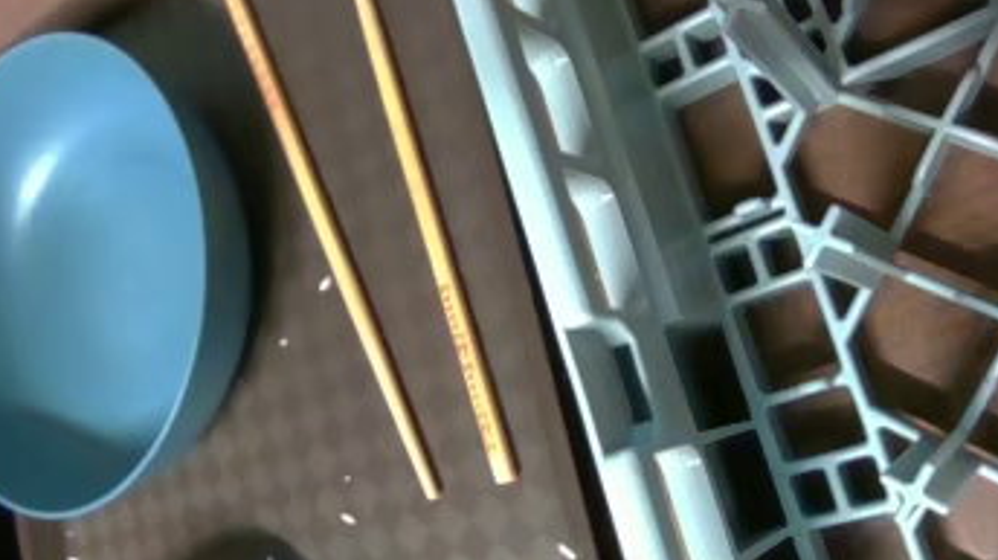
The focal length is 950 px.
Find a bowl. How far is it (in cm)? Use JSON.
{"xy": [79, 242], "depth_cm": 44.7}
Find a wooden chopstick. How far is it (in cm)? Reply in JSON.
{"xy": [317, 204], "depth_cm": 36.9}
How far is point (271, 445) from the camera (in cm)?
38.7
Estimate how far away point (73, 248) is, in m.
0.449
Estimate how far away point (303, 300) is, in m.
0.377
